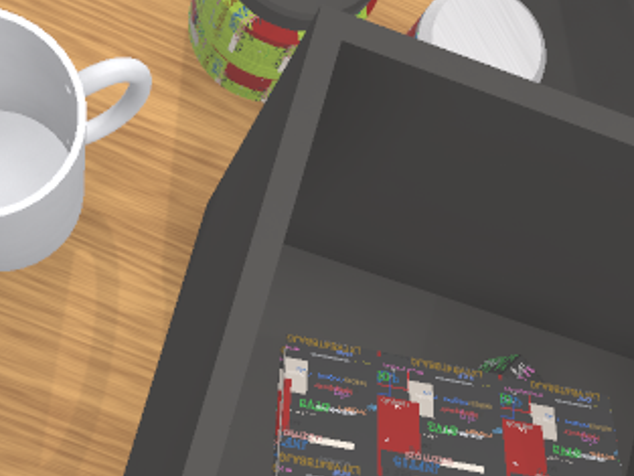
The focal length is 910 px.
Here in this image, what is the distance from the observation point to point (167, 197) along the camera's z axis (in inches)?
17.92

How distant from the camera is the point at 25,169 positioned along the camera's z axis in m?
0.435

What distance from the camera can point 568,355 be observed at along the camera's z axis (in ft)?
1.610

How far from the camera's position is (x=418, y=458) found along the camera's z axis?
15.35 inches

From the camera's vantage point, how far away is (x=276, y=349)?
1.477 ft

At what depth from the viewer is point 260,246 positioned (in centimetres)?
23.3

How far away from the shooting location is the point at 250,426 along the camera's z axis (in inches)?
17.27

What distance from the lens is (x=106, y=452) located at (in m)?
0.421
